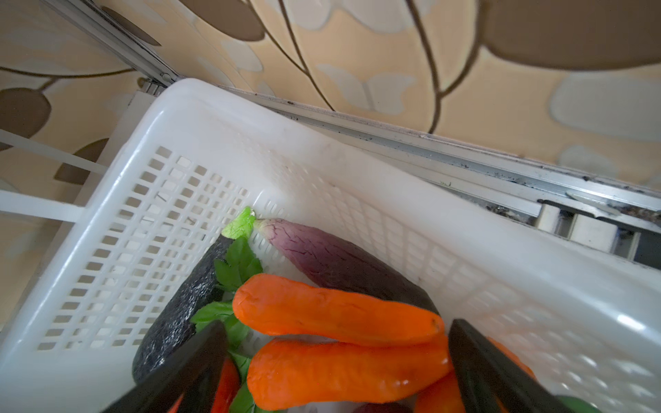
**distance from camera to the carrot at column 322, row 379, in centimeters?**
It's 12.0 centimeters away.

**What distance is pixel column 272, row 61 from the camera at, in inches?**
Approximately 10.3 inches.

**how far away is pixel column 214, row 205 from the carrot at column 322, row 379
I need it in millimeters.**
Estimated: 161 millimeters.

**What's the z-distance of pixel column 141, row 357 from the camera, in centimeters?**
Its depth is about 18.7 centimeters.

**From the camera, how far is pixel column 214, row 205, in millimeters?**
Somewhere near 211 millimeters.

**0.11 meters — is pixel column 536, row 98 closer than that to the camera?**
Nope.

